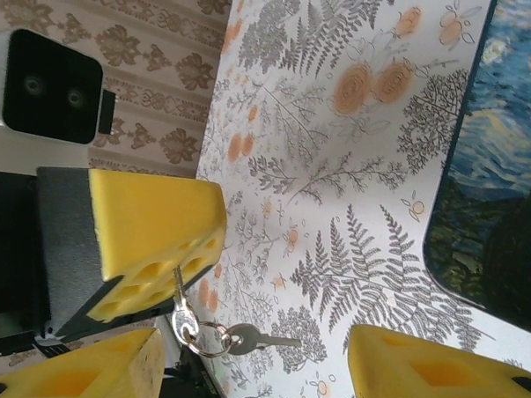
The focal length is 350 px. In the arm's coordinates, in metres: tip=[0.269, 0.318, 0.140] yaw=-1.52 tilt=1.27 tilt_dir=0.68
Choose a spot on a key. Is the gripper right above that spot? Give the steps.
Key: at (247, 339)
Where the gripper would land: (512, 347)
Gap right in the image ≈ -0.026 m
Gap up in the image ≈ 0.002 m
Image right, in the arm's axes = (cos(yaw), sin(yaw)) = (cos(-1.52), sin(-1.52)) = (0.051, -0.999)
Image up, in the arm's axes = (-sin(yaw), cos(yaw)) = (0.999, 0.051)
Move = gap right × image right + gap up × image up = -0.026 × (0.051, -0.999) + 0.002 × (0.999, 0.051) = (0.001, 0.026) m
Goal = tip + move = (0.269, 0.318) + (0.001, 0.026) = (0.270, 0.344) m
Length of the move = √(0.001² + 0.026²) = 0.026 m
Lined up (within 0.02 m)? 0.026 ≥ 0.02, so no
